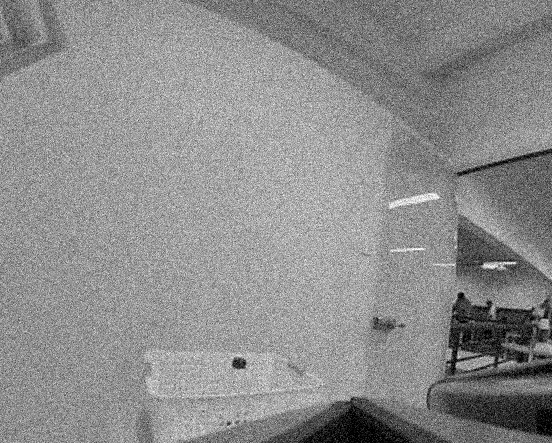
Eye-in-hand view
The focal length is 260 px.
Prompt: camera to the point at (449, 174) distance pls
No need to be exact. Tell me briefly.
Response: About 1.9 m.

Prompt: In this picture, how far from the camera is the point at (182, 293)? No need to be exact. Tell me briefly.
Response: Roughly 1.1 m from the viewpoint.

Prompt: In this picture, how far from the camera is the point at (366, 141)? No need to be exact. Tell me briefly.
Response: That's 1.6 m.

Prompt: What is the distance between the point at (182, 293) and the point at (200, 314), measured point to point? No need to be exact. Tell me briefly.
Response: Roughly 0.1 m.

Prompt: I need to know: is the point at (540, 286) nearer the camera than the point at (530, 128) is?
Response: no

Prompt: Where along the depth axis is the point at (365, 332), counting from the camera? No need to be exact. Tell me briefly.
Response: It's about 1.4 m away.

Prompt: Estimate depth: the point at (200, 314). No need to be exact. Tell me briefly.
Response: Somewhere near 1.1 m.

